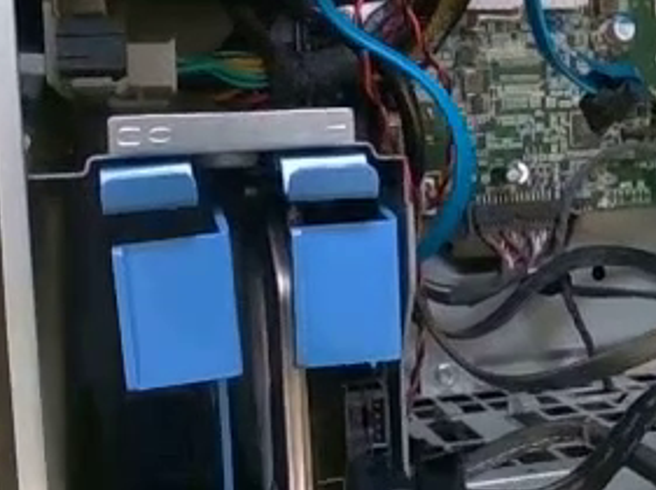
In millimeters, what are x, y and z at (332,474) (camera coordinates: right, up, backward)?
(1, -44, -178)

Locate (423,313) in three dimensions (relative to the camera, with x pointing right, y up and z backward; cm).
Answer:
(3.3, -2.3, -32.0)

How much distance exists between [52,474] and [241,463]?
0.048m

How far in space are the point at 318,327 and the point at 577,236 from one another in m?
0.193

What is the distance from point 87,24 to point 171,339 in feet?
0.204

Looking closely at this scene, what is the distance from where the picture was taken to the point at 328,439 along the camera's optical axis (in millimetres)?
178

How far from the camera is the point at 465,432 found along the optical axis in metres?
0.286

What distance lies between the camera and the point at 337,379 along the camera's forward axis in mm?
177

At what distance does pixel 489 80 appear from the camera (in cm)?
31.5

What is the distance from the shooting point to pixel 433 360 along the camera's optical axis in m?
0.328

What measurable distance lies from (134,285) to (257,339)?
0.030 meters

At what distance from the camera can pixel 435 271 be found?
0.322 m

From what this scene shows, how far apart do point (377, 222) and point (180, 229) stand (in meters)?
0.036

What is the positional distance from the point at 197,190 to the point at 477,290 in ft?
0.574

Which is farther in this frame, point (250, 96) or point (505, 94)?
point (505, 94)

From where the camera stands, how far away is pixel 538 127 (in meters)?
0.321

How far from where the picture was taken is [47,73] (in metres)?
0.170

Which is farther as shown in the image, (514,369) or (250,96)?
(514,369)

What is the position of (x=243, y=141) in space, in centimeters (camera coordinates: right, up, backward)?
(-1.5, 1.9, -16.4)

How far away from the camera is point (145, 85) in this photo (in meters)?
0.210
